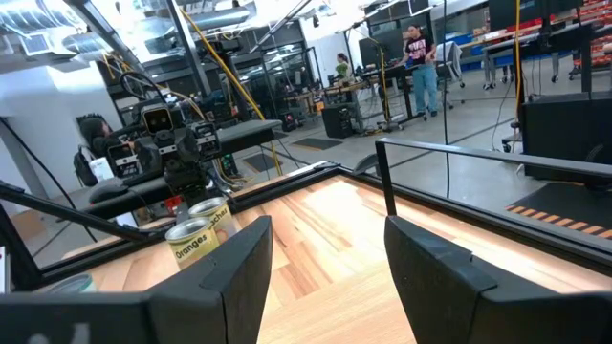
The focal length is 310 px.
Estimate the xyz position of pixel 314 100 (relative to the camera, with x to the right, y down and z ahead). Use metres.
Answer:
(0.167, -1.183, 4.962)

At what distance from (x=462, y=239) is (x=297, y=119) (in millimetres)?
4715

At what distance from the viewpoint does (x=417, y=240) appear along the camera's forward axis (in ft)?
0.272

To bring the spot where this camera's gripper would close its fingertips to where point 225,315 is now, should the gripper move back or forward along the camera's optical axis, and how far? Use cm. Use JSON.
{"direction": "back", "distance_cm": 4.9}

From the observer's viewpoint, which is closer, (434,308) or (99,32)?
(434,308)

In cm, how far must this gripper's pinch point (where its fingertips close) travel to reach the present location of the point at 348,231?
43.7

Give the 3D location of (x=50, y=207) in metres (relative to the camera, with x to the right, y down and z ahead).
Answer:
(-0.529, 0.069, 0.638)

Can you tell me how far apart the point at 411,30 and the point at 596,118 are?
9.285 feet

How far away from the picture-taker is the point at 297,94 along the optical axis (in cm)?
487.5

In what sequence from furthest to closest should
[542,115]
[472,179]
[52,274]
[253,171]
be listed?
[253,171], [472,179], [542,115], [52,274]

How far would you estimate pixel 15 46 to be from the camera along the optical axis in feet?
10.891

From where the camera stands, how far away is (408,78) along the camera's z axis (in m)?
4.540

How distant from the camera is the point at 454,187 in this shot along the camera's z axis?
2.522 m

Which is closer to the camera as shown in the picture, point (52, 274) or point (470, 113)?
point (52, 274)

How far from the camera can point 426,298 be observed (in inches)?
3.09

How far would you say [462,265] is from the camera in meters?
0.068

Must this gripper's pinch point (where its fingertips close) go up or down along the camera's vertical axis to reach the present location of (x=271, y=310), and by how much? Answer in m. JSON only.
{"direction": "down", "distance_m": 0.153}

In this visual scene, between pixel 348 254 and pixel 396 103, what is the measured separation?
4.785m

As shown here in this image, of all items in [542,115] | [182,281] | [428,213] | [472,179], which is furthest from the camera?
[472,179]

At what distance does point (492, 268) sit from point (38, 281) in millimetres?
857

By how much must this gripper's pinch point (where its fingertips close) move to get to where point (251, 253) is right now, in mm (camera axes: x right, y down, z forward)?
(-23, 1, -33)

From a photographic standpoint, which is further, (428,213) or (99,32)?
(99,32)

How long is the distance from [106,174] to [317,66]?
3310mm

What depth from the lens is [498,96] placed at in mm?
4734

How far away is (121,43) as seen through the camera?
320.6 cm

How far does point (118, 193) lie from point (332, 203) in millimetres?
765

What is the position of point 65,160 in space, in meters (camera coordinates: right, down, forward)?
(-3.294, -0.201, 4.231)
